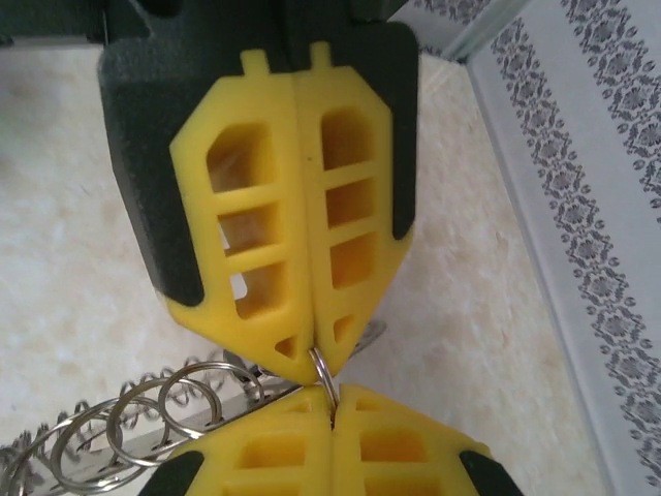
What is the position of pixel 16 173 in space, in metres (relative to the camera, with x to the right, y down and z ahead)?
(-0.284, -0.072, 0.363)

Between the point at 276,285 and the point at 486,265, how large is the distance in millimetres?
588

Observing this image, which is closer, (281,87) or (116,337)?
(281,87)

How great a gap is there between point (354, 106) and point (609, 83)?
712 millimetres

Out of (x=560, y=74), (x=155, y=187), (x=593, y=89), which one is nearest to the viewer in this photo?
(x=155, y=187)

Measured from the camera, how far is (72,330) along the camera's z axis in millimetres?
342

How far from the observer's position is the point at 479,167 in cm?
68.9

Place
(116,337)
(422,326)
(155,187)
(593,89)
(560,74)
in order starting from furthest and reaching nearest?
1. (560,74)
2. (593,89)
3. (422,326)
4. (116,337)
5. (155,187)

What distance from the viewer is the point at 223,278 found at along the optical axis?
0.068 metres

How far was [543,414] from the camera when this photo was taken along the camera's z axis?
56.0 cm

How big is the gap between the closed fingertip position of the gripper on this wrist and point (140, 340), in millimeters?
323

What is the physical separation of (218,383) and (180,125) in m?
0.359

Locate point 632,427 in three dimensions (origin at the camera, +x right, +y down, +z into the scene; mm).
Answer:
(432, 250, 575)

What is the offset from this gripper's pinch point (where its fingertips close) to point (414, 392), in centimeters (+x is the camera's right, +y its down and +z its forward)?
(9.8, 12.9, 38.4)

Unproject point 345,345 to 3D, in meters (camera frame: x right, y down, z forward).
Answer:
(0.003, 0.020, 0.087)

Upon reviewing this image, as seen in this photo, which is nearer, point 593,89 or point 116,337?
point 116,337

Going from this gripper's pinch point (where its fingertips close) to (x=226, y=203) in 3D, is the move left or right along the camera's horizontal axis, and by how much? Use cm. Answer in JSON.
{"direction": "left", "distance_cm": 1.7}

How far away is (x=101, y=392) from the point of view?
0.336m

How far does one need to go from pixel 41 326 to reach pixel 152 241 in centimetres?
35.2

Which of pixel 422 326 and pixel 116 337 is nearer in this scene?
pixel 116 337

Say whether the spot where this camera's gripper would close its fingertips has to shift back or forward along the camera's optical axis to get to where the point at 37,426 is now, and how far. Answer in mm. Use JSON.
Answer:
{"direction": "forward", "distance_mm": 217}

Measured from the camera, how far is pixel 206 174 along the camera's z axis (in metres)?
0.061

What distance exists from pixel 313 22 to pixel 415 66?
0.070ft

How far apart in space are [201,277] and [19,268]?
365mm

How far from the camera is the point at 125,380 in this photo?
1.135 feet

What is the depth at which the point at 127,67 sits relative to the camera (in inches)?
2.06

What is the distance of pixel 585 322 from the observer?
0.631 metres
